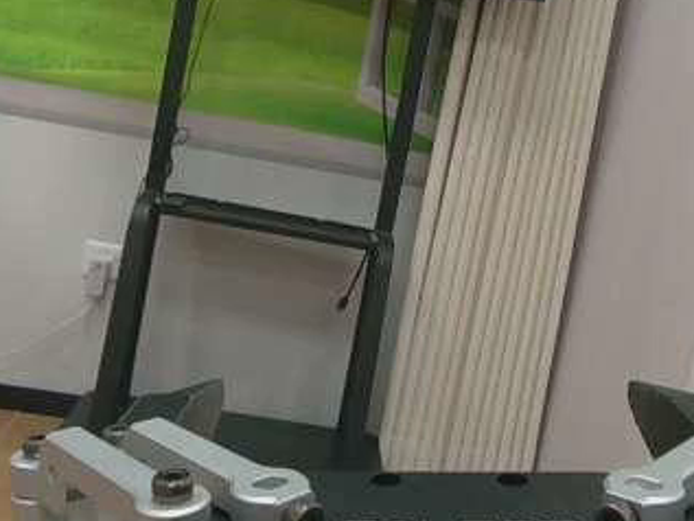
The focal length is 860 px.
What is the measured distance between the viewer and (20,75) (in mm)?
1957

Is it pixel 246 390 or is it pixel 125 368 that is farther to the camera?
pixel 246 390

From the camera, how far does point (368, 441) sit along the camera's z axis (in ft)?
6.77

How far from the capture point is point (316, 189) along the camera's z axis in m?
2.07

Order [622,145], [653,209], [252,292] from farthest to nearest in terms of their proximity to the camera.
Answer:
[252,292] > [622,145] > [653,209]

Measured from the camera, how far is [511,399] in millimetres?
2059

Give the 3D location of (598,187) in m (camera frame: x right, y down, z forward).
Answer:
(0.584, -0.171, 1.958)

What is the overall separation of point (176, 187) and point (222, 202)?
13.0cm

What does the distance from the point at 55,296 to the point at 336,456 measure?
2.494 ft

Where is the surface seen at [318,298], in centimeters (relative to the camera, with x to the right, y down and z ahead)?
(-6.9, 9.2, 212.1)

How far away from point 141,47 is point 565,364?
123.6 centimetres

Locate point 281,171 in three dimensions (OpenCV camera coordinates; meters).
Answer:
(-0.156, -0.214, 2.052)

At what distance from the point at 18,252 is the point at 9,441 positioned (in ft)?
1.45

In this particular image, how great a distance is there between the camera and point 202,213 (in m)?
1.78

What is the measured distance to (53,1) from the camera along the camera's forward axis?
1929 mm

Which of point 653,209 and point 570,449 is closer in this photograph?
point 653,209

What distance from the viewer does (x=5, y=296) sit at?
2056 millimetres

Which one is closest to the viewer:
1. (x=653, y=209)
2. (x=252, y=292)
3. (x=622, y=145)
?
(x=653, y=209)

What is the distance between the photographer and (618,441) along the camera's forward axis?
1717 millimetres

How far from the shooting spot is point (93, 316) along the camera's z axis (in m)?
2.08

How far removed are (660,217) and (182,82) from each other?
104.7 cm

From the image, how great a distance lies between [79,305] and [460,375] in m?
0.92
